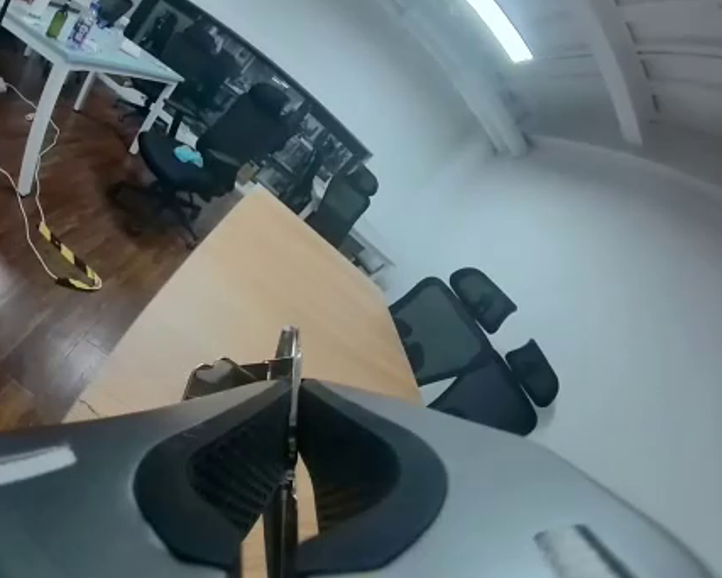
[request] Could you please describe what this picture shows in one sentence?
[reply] A tilted view from a gripper shows its dark jaws holding a shiny metallic object above a light wooden table, with black office chairs, a white table and a dark wood floor in a white-walled room.
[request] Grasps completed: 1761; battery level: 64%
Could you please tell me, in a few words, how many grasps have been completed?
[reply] 1761 grasps
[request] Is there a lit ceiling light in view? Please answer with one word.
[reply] Yes
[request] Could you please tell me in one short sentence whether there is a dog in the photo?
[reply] No, there is no dog in the photo.
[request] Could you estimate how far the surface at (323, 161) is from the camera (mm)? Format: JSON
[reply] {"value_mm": 1816}
